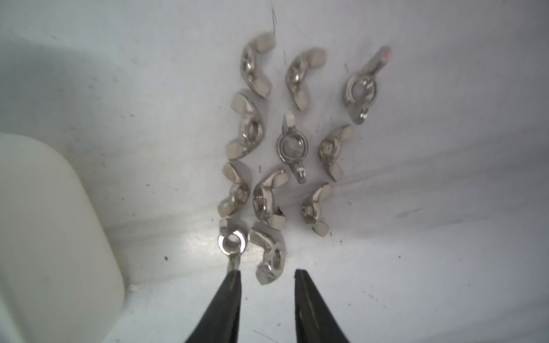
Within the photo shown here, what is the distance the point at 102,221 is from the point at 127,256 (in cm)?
2.8

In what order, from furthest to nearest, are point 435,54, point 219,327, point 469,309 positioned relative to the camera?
point 469,309, point 435,54, point 219,327

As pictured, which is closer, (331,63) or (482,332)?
(331,63)

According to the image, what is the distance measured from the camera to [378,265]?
0.13m

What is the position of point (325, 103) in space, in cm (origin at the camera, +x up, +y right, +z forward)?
(3.8, 3.4, 11.6)

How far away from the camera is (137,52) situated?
0.12 metres

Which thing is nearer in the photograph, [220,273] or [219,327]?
[219,327]

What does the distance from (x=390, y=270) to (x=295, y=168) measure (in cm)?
9.3

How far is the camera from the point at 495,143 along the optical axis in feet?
0.39

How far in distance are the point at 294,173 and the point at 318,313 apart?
7.1cm

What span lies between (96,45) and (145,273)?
5.53 inches

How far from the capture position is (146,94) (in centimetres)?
11.8

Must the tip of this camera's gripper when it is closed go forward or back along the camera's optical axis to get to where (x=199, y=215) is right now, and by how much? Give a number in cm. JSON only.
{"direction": "forward", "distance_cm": 3.4}

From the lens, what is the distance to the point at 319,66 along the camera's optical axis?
11.3cm

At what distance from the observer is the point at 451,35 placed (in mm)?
110

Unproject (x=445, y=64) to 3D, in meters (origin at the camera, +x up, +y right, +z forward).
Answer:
(0.058, 0.103, 0.112)

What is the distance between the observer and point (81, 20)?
0.369 ft

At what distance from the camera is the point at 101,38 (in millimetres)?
114

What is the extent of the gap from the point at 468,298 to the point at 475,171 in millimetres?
84

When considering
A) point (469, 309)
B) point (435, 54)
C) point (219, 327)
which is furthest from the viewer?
point (469, 309)

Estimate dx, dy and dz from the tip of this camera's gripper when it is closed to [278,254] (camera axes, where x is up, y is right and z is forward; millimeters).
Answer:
(-1, 6, 33)

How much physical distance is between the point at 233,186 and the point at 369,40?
0.11 meters

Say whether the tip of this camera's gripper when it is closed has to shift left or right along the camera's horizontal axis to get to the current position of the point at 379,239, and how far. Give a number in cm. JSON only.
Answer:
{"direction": "right", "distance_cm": 7.3}

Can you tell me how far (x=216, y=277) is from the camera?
0.444ft

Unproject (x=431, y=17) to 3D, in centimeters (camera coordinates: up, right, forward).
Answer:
(8.1, 9.2, 10.9)

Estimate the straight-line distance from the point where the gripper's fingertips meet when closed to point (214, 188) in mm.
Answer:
63

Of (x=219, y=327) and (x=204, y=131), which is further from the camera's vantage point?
(x=204, y=131)
